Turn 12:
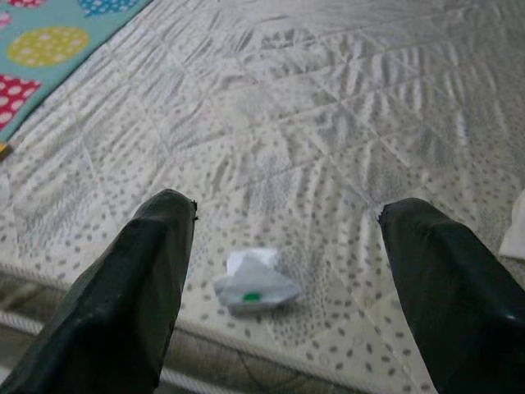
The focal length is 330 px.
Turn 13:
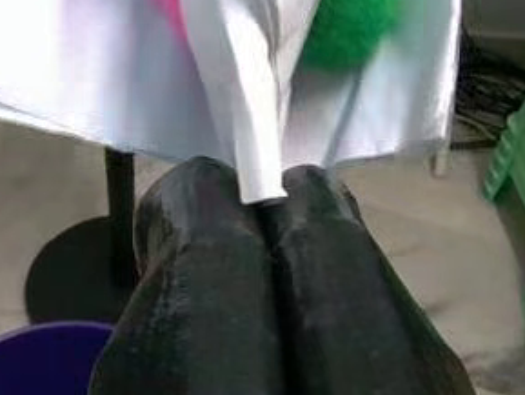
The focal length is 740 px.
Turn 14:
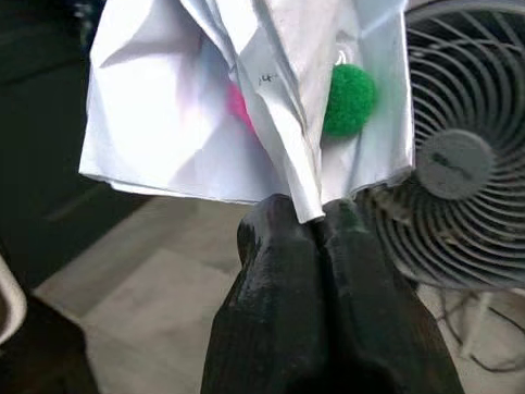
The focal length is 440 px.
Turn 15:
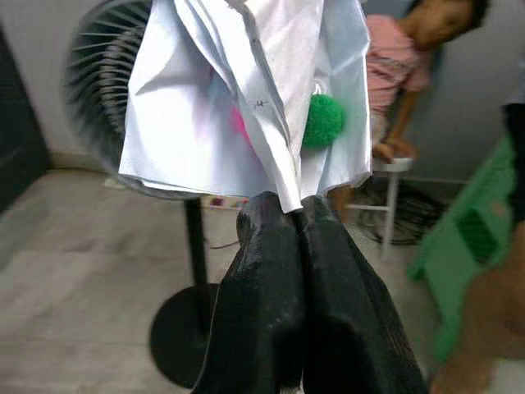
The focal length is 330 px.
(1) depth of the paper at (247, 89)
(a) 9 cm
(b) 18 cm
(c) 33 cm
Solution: (a)
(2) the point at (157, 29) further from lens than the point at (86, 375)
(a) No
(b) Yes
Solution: (a)
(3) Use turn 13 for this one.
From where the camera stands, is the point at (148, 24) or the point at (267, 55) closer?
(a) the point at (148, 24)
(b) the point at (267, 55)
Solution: (b)
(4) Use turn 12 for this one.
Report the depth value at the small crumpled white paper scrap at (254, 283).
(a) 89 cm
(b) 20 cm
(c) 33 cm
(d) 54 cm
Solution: (c)
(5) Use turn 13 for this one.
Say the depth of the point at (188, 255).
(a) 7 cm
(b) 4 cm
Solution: (a)
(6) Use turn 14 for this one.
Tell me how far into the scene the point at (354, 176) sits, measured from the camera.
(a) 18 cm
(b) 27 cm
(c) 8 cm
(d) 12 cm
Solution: (d)
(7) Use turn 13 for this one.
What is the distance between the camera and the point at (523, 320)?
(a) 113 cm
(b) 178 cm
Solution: (a)
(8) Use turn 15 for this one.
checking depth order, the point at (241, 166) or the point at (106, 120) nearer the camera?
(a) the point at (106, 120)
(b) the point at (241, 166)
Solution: (b)
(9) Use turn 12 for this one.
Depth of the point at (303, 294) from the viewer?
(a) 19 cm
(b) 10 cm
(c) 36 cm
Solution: (c)
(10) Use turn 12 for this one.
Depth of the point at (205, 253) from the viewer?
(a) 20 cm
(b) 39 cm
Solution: (b)
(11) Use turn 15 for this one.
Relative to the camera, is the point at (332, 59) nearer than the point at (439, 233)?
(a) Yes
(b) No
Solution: (a)
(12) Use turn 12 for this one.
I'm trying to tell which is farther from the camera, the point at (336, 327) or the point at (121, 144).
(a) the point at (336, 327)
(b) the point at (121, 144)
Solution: (b)
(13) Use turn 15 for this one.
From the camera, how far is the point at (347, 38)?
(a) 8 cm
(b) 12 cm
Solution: (b)
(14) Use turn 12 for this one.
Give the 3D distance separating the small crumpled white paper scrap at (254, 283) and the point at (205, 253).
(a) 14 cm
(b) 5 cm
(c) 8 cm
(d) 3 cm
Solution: (c)
